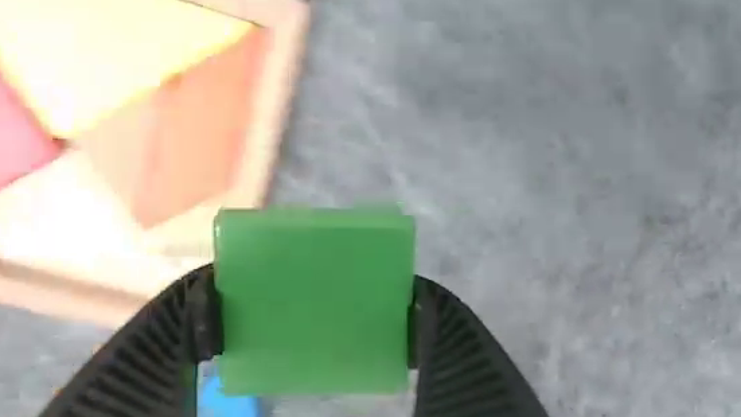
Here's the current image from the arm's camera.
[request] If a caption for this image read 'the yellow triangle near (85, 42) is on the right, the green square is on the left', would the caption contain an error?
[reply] Yes
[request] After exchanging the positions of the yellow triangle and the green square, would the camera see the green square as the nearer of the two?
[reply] No
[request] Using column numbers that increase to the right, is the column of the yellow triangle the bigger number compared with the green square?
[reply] No
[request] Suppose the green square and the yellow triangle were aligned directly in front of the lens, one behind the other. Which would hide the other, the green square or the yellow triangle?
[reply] The green square
